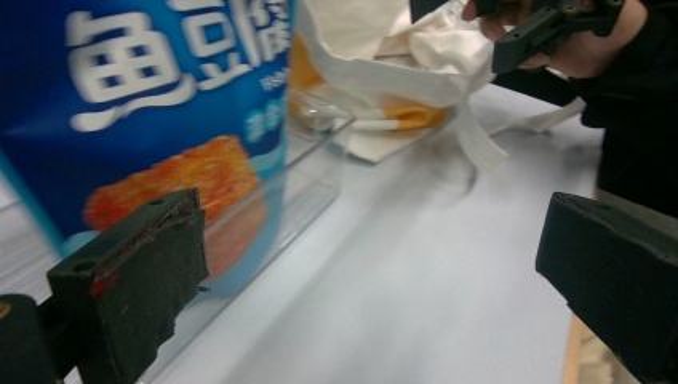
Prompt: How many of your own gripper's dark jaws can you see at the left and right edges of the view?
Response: You can see two of your gripper's jaws.

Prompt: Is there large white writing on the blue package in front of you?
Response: Yes, the blue package has large white characters printed on it.

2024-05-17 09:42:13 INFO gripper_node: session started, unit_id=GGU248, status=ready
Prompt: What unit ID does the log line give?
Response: The unit ID in the log line is GGU248.

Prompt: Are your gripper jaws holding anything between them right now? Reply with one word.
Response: No

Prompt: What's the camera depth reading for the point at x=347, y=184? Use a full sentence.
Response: The point at x=347, y=184 has a depth from the camera of 318 mm.

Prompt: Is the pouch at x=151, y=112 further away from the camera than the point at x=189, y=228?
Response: yes

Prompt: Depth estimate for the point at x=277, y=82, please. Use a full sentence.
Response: Measured from the camera, the point at x=277, y=82 is 191 mm away.

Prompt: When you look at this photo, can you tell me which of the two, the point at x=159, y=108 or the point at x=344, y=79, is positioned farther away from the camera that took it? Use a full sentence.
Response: For the point at x=159, y=108 versus the point at x=344, y=79, the deeper object is the point at x=344, y=79.

